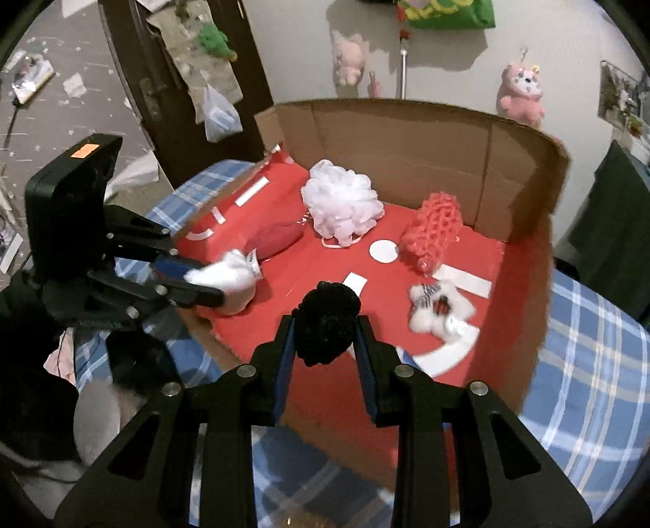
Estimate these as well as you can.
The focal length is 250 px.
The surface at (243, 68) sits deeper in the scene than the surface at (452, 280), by 90 cm.
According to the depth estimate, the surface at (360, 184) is 26 cm from the camera.
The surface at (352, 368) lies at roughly 19 cm from the camera.
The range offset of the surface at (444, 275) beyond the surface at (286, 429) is 7 cm.
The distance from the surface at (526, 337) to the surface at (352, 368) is 14 cm.
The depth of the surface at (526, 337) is 12 cm.
